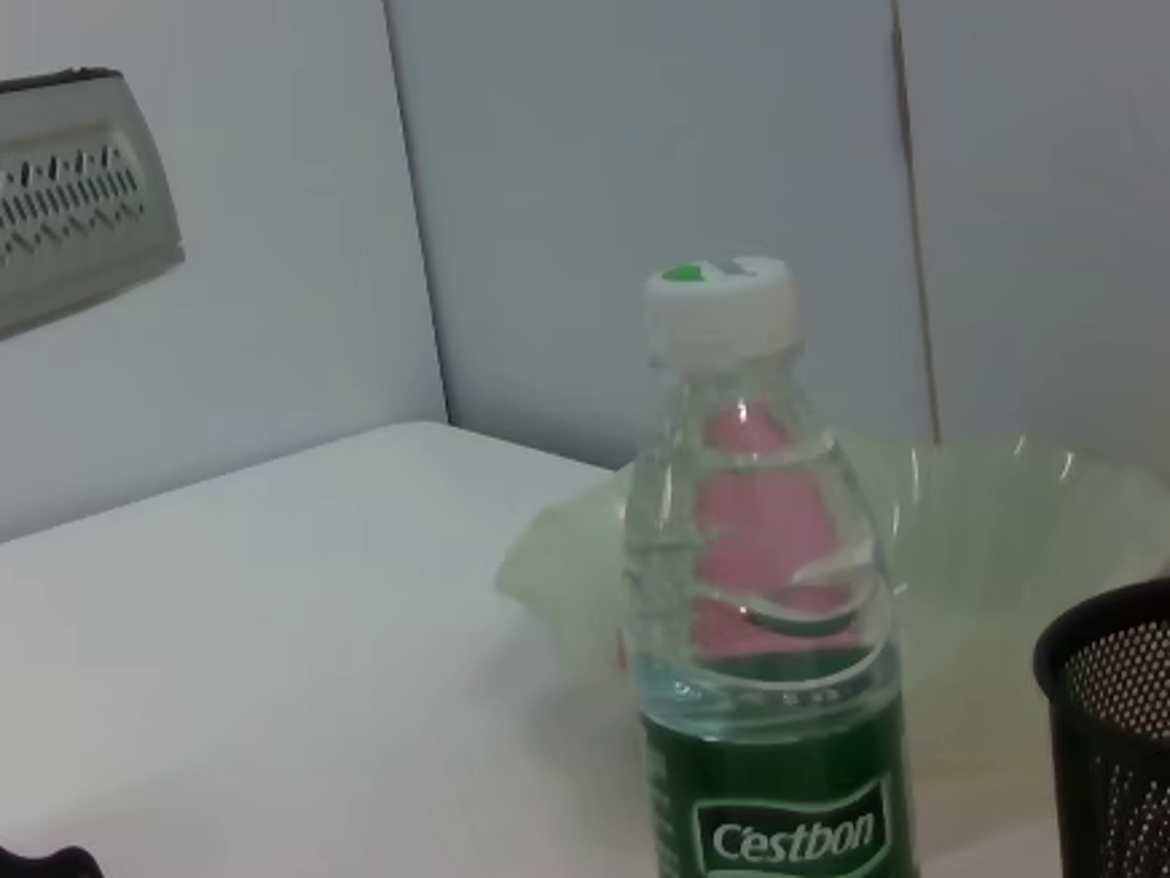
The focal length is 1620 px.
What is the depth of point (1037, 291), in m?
0.597
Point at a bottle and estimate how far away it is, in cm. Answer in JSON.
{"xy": [760, 610], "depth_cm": 35.1}
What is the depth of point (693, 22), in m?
0.730
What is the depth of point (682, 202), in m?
0.769
